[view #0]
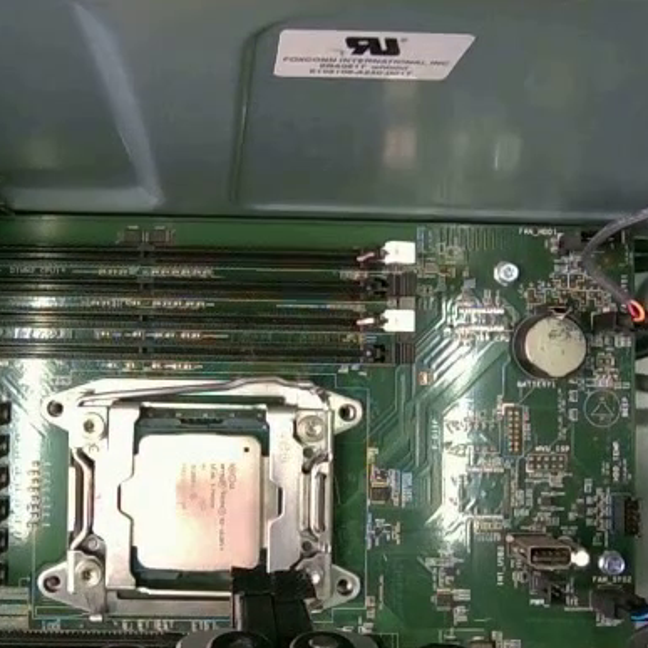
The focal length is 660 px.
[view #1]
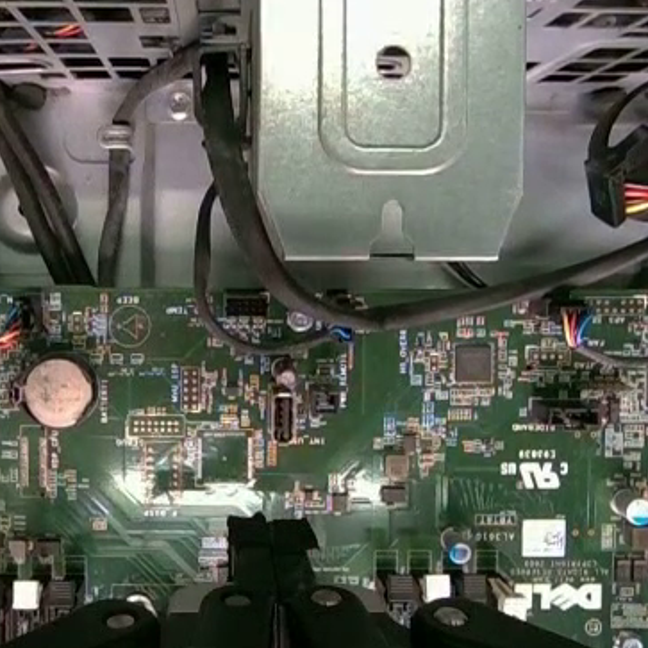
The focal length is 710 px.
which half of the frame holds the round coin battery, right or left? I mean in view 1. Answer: left
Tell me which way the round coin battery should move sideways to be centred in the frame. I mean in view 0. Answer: left
